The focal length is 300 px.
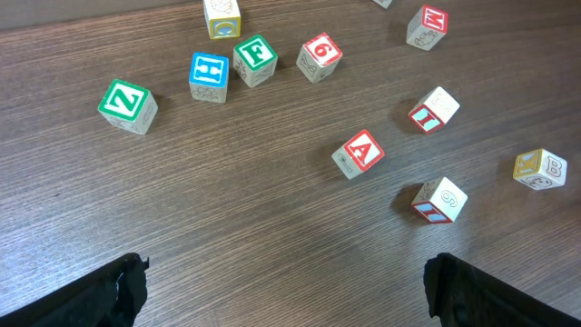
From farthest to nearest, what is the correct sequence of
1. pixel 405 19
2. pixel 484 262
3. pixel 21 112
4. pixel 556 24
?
1. pixel 556 24
2. pixel 405 19
3. pixel 484 262
4. pixel 21 112

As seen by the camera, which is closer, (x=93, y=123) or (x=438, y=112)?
(x=93, y=123)

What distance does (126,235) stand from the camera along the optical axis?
22.9 centimetres

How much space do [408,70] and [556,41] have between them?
24.2 cm

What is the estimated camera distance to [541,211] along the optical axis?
31.3 cm

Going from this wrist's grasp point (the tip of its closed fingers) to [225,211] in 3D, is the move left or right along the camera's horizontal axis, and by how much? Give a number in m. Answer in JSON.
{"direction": "left", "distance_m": 0.055}

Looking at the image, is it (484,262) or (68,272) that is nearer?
(68,272)

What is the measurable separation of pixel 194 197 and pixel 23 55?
0.190 m

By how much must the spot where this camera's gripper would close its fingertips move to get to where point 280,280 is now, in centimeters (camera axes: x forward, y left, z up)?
(14.8, 0.8, -6.2)

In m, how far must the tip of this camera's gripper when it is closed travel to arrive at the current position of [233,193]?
0.167

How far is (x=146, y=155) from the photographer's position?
24.8cm

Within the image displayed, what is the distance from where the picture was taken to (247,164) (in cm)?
26.3

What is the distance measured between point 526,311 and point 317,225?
8.03 inches

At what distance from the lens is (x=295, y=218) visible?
25.9 centimetres

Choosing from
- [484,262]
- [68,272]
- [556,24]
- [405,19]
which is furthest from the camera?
[556,24]

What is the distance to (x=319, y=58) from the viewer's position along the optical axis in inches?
10.68

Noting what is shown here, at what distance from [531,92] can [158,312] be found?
0.462m

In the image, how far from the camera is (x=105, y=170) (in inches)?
9.37

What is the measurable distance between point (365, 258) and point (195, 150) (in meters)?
0.178

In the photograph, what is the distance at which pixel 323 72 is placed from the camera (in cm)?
28.4

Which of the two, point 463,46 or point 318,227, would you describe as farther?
point 463,46

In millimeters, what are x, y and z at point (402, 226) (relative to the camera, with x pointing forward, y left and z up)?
(277, -104, -59)

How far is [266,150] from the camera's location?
27.0 centimetres

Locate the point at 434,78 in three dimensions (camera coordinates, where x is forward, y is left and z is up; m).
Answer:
(0.331, -0.161, 0.096)

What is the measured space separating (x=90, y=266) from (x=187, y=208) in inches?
3.16

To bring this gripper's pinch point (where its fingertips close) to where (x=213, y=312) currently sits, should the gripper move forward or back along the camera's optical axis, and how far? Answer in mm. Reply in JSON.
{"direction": "forward", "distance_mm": 132}

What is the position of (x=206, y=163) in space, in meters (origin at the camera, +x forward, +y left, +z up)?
(0.256, 0.074, 0.001)
